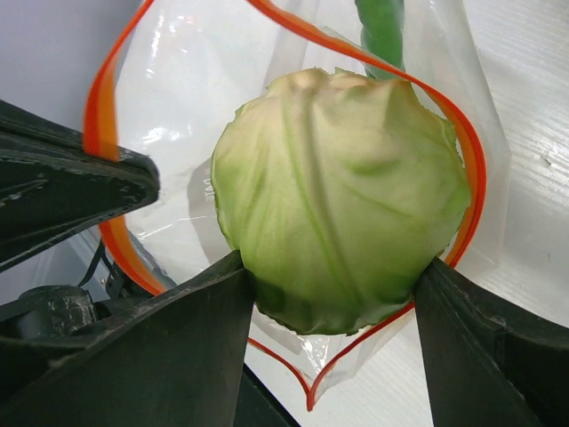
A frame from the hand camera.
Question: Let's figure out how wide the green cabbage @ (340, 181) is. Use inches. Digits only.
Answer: 3.2

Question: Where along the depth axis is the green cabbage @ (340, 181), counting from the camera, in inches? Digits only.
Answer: 4.3

